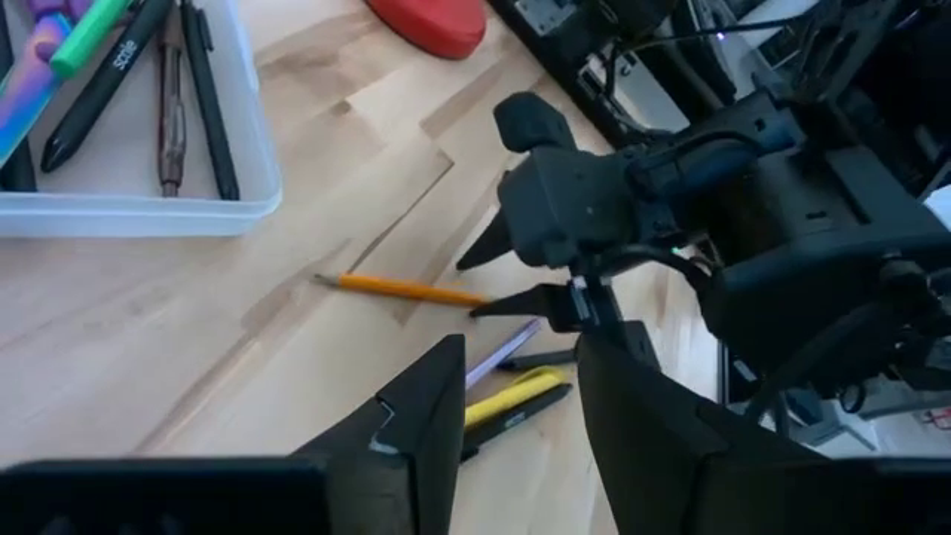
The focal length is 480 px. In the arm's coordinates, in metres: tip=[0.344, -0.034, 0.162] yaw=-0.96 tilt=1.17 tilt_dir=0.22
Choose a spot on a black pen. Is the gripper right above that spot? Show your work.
Black pen: pixel (67, 138)
Where the gripper would land: (258, 488)
Error right in the picture ≈ -0.122 m
Error up in the picture ≈ 0.117 m
Picture right, in the arm's axes = (cos(yaw), sin(yaw)) = (cos(-0.96), sin(-0.96)) = (0.574, -0.819)
Picture up, in the arm's axes = (-sin(yaw), cos(yaw)) = (0.819, 0.574)
Move = error right × picture right + error up × picture up = -0.122 × (0.574, -0.819) + 0.117 × (0.819, 0.574) = (0.026, 0.167) m
New position = tip + move = (0.344, -0.034) + (0.026, 0.167) = (0.370, 0.133) m
Distance to move = √(0.026² + 0.167²) = 0.169 m
Lined up (within 0.02 m)? 0.169 ≥ 0.02, so no
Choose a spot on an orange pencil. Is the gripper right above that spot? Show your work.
Orange pencil: pixel (401, 289)
Where the gripper would land: (258, 488)
Error right in the picture ≈ 0.049 m
Error up in the picture ≈ 0.120 m
Picture right, in the arm's axes = (cos(yaw), sin(yaw)) = (cos(-0.96), sin(-0.96)) = (0.574, -0.819)
Picture up, in the arm's axes = (-sin(yaw), cos(yaw)) = (0.819, 0.574)
Move = error right × picture right + error up × picture up = 0.049 × (0.574, -0.819) + 0.120 × (0.819, 0.574) = (0.126, 0.029) m
New position = tip + move = (0.344, -0.034) + (0.126, 0.029) = (0.470, -0.005) m
Distance to move = √(0.126² + 0.029²) = 0.129 m
Lined up (within 0.02 m)? 0.129 ≥ 0.02, so no
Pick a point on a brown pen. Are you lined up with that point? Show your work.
Brown pen: pixel (173, 140)
Where the gripper would land: (258, 488)
Error right in the picture ≈ -0.090 m
Error up in the picture ≈ 0.145 m
Picture right, in the arm's axes = (cos(yaw), sin(yaw)) = (cos(-0.96), sin(-0.96)) = (0.574, -0.819)
Picture up, in the arm's axes = (-sin(yaw), cos(yaw)) = (0.819, 0.574)
Move = error right × picture right + error up × picture up = -0.090 × (0.574, -0.819) + 0.145 × (0.819, 0.574) = (0.067, 0.157) m
New position = tip + move = (0.344, -0.034) + (0.067, 0.157) = (0.411, 0.123) m
Distance to move = √(0.067² + 0.157²) = 0.171 m
Lined up (within 0.02 m)? 0.171 ≥ 0.02, so no
